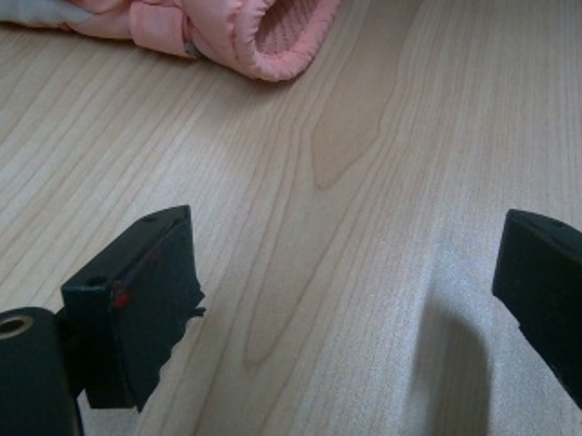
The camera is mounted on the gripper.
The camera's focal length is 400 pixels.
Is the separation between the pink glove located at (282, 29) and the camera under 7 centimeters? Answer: no
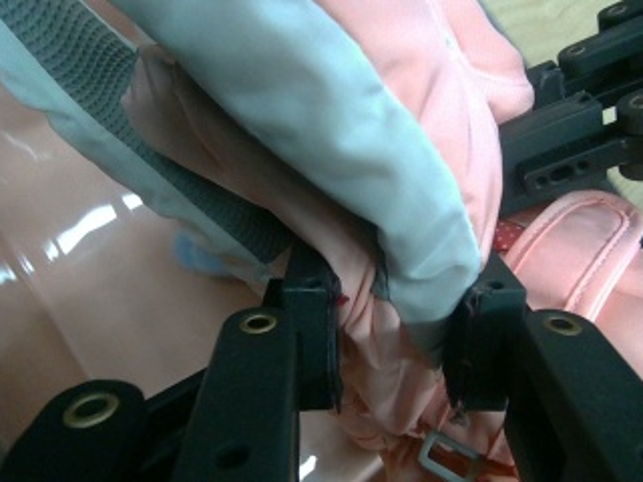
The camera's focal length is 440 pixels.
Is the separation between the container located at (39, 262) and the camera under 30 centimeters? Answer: yes
